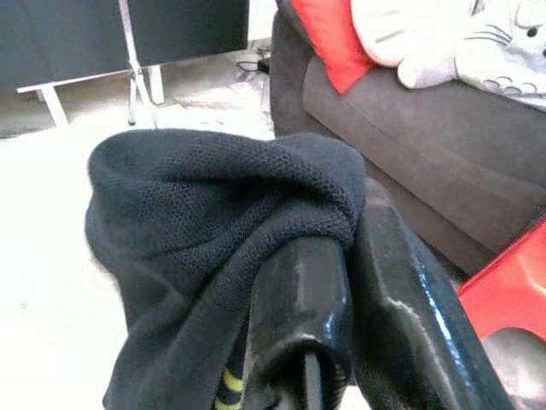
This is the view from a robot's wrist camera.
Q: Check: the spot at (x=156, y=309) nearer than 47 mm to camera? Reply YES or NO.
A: NO
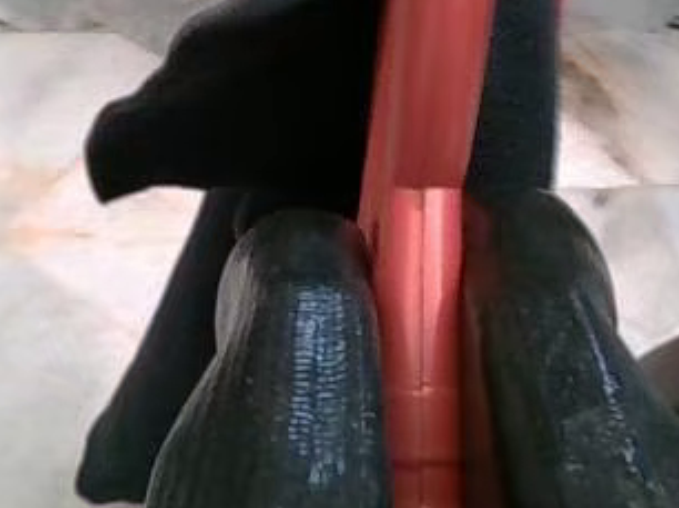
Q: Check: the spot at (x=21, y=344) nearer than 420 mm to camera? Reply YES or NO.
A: NO
